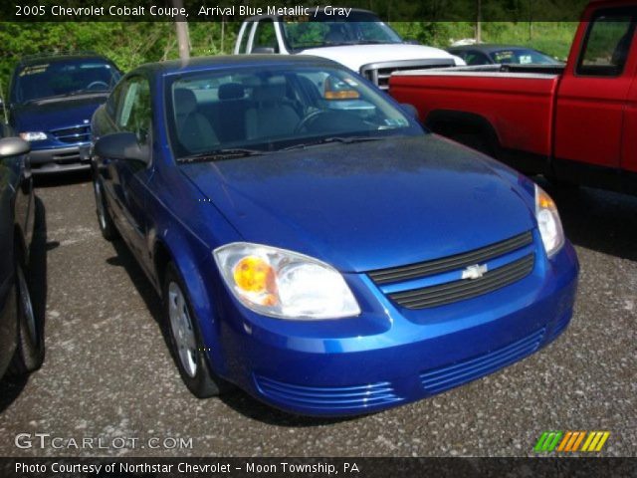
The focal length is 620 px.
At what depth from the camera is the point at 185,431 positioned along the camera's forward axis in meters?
2.80

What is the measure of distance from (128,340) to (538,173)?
3344 millimetres

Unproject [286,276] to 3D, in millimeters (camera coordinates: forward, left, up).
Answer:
(2404, 125, -145)

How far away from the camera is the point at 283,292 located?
7.84 feet

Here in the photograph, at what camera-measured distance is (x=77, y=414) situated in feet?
9.74

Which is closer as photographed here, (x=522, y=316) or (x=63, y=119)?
(x=522, y=316)

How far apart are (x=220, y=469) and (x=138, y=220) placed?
5.19 feet

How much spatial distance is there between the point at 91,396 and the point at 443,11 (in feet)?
94.0

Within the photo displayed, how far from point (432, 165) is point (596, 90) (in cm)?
188

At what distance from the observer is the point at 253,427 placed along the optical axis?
280 cm

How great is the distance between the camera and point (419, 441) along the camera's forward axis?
265 centimetres

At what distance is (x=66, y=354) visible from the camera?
11.7 ft

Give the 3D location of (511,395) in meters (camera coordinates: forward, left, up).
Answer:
(2.93, -0.91, -0.74)

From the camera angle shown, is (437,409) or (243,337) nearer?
(243,337)

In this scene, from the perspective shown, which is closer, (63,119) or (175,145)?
(175,145)

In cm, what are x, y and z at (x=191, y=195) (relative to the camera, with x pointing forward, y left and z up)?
(290, 59, 20)

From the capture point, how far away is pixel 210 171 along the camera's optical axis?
3100mm

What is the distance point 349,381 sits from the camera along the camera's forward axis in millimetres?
2324

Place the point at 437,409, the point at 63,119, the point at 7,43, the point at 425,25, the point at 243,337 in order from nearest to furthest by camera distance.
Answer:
the point at 243,337
the point at 437,409
the point at 63,119
the point at 7,43
the point at 425,25

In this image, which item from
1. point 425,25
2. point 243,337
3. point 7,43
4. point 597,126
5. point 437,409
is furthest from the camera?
point 425,25

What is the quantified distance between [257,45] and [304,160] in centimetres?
609

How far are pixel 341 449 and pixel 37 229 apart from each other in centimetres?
453

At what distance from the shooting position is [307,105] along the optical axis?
153 inches
